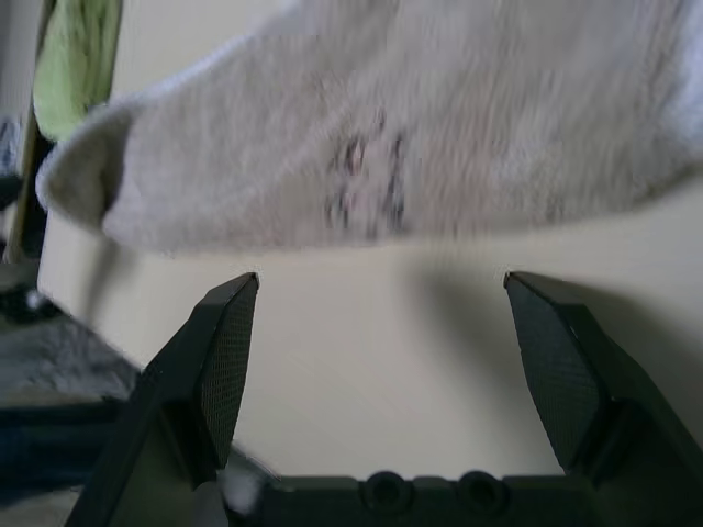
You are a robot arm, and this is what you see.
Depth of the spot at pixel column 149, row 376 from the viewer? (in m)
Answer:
Around 0.083 m.
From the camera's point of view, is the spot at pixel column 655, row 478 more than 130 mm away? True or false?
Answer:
False
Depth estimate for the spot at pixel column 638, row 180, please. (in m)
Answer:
Estimated at 0.121 m.
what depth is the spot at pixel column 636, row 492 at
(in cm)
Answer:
Roughly 7.4 cm from the viewpoint.
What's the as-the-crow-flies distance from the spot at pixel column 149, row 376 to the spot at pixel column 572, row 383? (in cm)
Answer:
Looks like 8.4 cm.
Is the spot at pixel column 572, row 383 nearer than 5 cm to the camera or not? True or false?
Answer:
False
